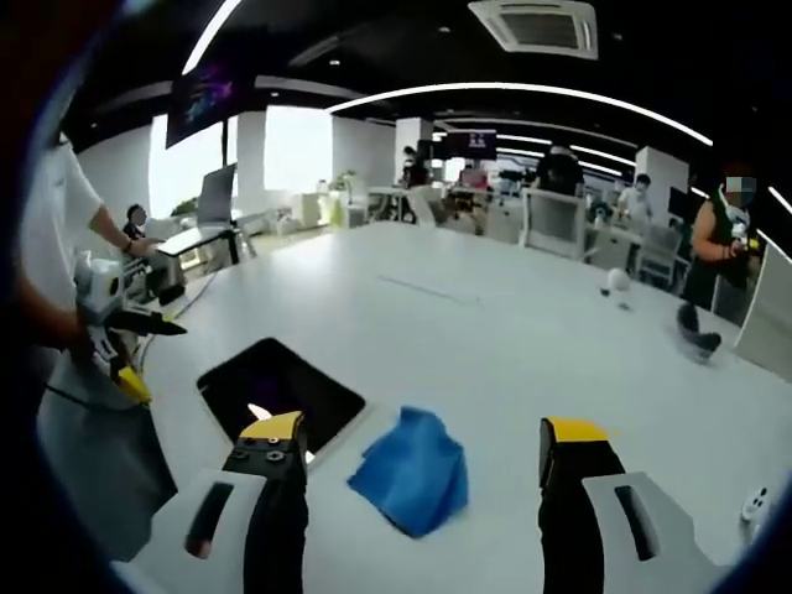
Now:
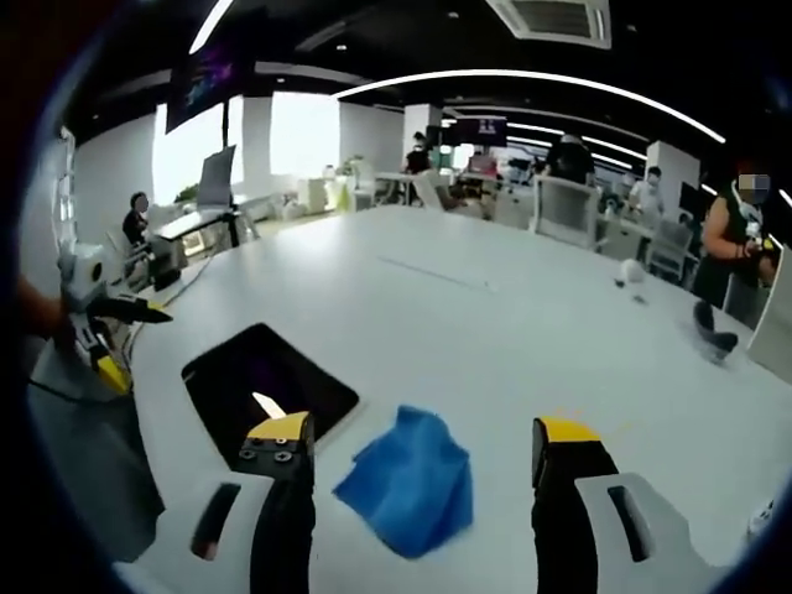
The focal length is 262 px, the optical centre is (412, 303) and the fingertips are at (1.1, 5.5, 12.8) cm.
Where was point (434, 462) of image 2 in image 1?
[433, 455]
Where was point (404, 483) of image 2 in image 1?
[407, 473]
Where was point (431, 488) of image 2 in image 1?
[431, 477]
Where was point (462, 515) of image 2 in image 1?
[459, 499]
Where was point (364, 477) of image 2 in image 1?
[372, 470]
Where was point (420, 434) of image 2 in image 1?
[420, 431]
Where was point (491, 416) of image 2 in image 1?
[483, 415]
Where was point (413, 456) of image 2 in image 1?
[415, 450]
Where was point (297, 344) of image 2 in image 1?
[305, 356]
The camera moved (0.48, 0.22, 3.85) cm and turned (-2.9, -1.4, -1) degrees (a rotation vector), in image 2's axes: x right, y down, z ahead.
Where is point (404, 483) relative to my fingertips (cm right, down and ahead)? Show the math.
In image 1: (407, 473)
Lens distortion: too large to triangulate
Estimated depth: about 16.6 cm
Right of the camera: about -0.7 cm
Down from the camera: about 13.8 cm
From the fingertips = (right, down, depth) - fingertips = (-0.7, 13.8, 16.6) - (1.1, 5.5, 12.8) = (-1.8, 8.3, 3.8) cm
If I closed now, would that point be between the fingertips? no
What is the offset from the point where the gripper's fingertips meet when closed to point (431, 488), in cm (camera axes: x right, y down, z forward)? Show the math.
In image 1: (431, 477)
Lens distortion: too large to triangulate
Estimated depth: about 16.1 cm
Right of the camera: about 1.4 cm
Down from the camera: about 13.9 cm
From the fingertips = (right, down, depth) - fingertips = (1.4, 13.9, 16.1) - (1.1, 5.5, 12.8) = (0.3, 8.4, 3.3) cm
If I closed now, would that point be between the fingertips? no
